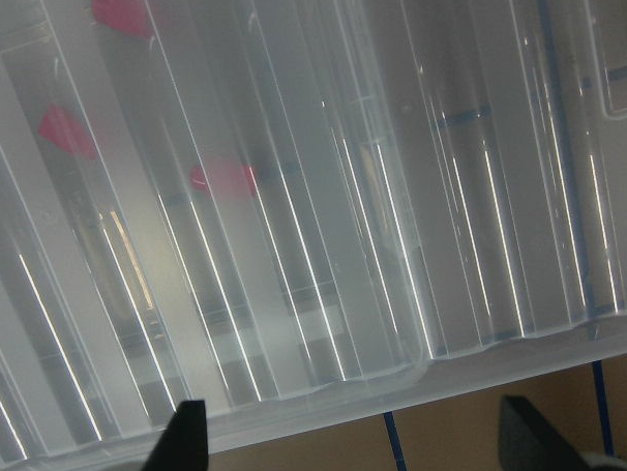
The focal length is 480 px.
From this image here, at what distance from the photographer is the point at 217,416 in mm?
369

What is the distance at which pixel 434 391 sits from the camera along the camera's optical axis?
340mm

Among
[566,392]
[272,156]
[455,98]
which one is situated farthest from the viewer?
[566,392]

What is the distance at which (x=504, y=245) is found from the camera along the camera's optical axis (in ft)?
1.057

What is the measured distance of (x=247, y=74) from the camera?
1.023ft

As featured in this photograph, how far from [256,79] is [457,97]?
0.427 feet

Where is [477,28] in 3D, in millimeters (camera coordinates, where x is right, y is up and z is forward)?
(101, 127, 291)

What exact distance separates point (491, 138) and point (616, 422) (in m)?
0.433

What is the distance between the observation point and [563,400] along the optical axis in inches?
21.14

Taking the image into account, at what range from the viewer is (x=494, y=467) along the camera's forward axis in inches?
22.03

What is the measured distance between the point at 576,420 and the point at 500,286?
326 mm

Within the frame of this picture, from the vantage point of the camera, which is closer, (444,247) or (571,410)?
(444,247)

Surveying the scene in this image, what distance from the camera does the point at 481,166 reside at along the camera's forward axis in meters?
0.310

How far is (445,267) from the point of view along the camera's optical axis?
0.326 meters

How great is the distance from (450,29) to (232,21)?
13.7 cm

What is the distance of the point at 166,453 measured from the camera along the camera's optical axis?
0.115 m

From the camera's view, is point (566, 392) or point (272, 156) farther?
point (566, 392)

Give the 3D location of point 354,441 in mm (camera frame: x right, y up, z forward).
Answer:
(47, -238, 554)

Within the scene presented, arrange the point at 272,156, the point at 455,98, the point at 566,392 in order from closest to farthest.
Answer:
the point at 455,98 → the point at 272,156 → the point at 566,392

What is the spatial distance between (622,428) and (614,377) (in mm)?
68

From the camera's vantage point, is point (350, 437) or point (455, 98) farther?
point (350, 437)

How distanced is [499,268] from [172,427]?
259 millimetres

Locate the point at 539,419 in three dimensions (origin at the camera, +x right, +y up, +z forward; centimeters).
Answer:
(6.1, -5.0, 12.8)
